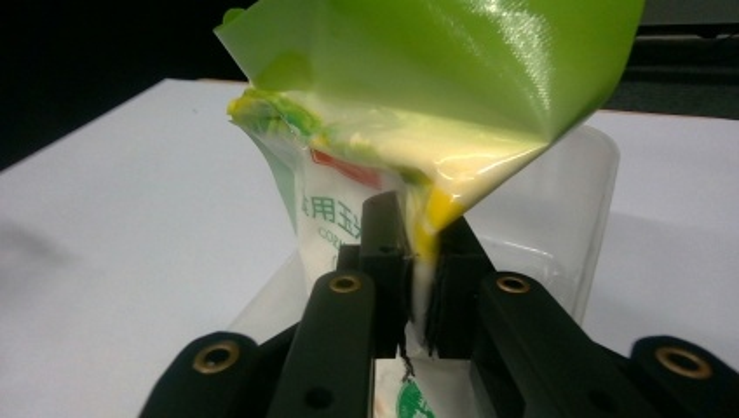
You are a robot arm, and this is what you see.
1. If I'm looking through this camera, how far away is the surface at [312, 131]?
Approx. 112 millimetres.
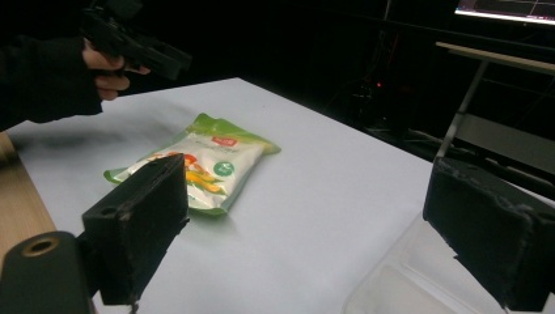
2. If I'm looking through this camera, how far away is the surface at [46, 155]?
Approx. 390 millimetres.
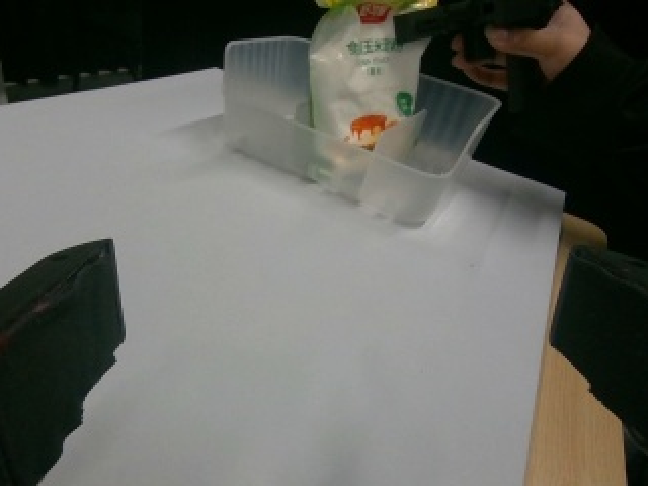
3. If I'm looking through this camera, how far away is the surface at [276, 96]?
Approx. 489 millimetres.
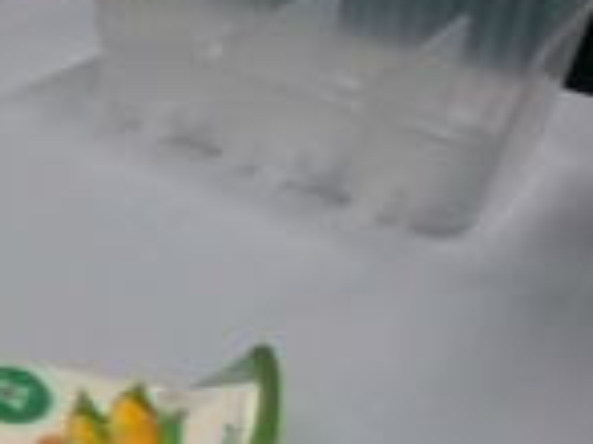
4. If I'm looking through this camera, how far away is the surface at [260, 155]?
Approx. 442 millimetres.
